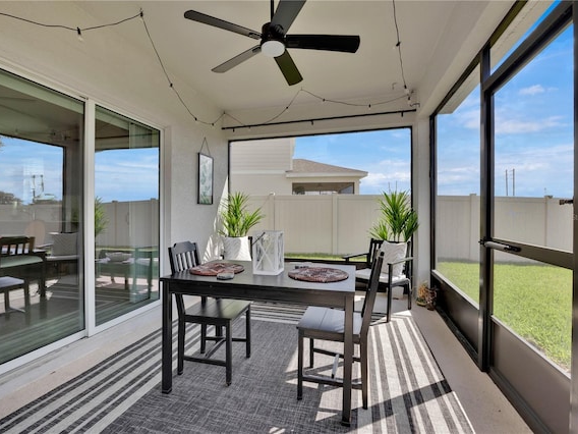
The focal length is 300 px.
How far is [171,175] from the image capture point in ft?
12.1

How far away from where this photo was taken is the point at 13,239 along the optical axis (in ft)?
6.92

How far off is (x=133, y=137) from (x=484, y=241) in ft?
11.7

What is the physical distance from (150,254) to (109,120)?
5.07ft

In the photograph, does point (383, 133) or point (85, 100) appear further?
point (383, 133)

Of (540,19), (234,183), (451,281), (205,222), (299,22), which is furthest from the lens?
(234,183)

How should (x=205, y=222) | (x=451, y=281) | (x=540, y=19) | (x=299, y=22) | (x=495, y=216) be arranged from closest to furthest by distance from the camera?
1. (x=540, y=19)
2. (x=495, y=216)
3. (x=299, y=22)
4. (x=451, y=281)
5. (x=205, y=222)

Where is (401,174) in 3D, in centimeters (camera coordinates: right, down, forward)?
(175, -66, 467)

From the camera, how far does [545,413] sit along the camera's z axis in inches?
63.9

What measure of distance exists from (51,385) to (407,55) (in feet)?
14.2

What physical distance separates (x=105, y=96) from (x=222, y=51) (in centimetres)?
130

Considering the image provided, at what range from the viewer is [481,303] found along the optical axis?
2.37 meters

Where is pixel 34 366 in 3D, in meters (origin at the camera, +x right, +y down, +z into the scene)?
(-1.87, 1.09, 2.13)

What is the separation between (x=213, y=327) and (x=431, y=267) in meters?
2.95

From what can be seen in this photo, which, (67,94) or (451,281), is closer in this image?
(67,94)

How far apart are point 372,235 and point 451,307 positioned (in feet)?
5.74

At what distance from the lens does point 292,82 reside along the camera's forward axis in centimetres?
274

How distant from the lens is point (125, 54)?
294 centimetres

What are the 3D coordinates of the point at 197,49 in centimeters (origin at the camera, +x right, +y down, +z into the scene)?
(-98, -180, 317)

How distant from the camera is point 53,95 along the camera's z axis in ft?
7.86

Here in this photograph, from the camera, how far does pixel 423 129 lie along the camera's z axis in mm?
4141

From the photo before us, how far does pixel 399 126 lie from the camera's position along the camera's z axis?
172 inches

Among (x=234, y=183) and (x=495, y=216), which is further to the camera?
(x=234, y=183)
